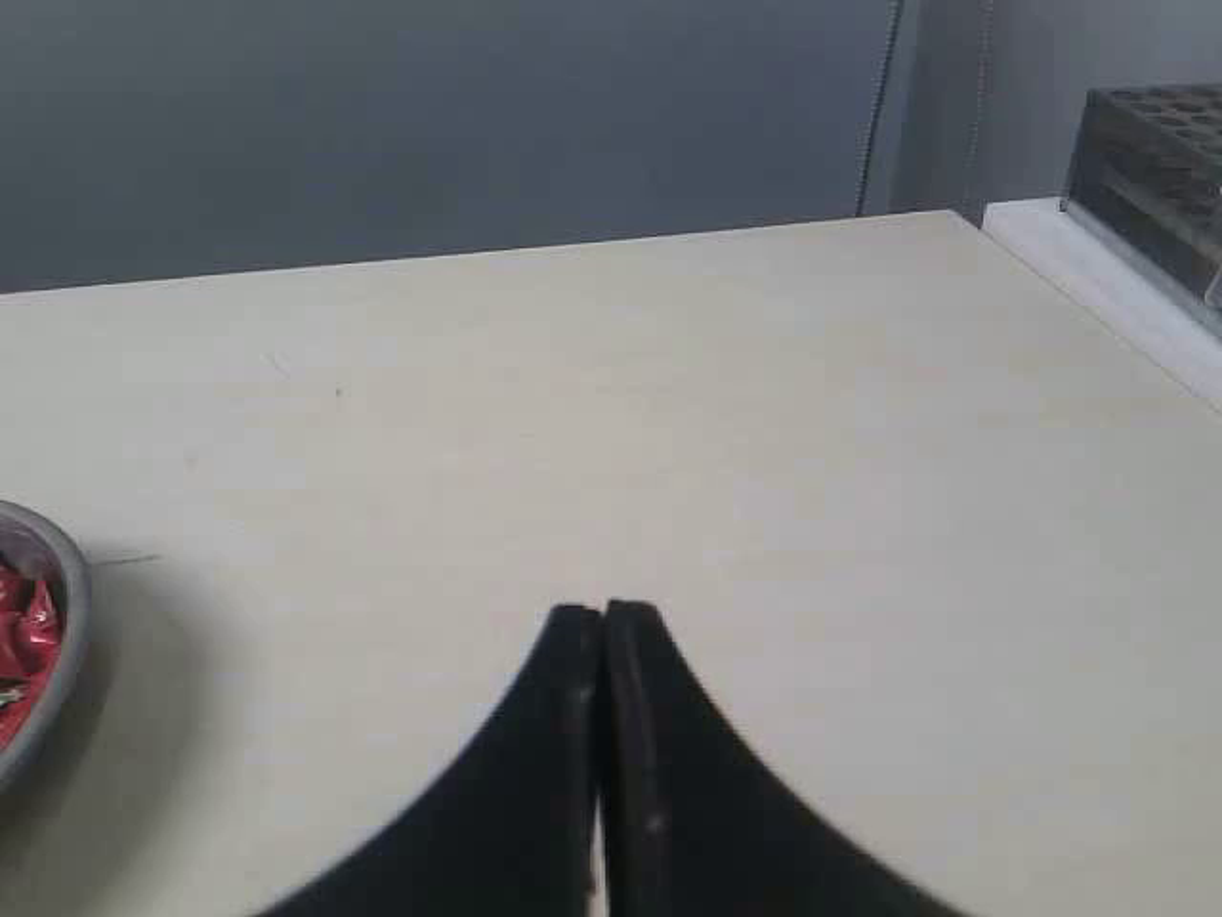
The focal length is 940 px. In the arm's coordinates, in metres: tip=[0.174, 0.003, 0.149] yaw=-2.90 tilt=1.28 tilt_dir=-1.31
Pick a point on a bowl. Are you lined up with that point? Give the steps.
Bowl: at (35, 549)
Spot straight below the gripper: below the image
Error right in the image ≈ -0.225 m
Error up in the image ≈ 0.186 m
Image right, in the arm's axes = (cos(yaw), sin(yaw)) = (cos(-2.90), sin(-2.90)) = (-0.971, -0.239)
Image up, in the arm's axes = (-sin(yaw), cos(yaw)) = (0.239, -0.971)
Move = error right × image right + error up × image up = -0.225 × (-0.971, -0.239) + 0.186 × (0.239, -0.971) = (0.263, -0.127) m
Goal = tip + move = (0.174, 0.003) + (0.263, -0.127) = (0.437, -0.124) m
Length of the move = √(0.263² + (-0.127)²) = 0.292 m
Lined up (within 0.02 m)? 0.292 ≥ 0.02, so no
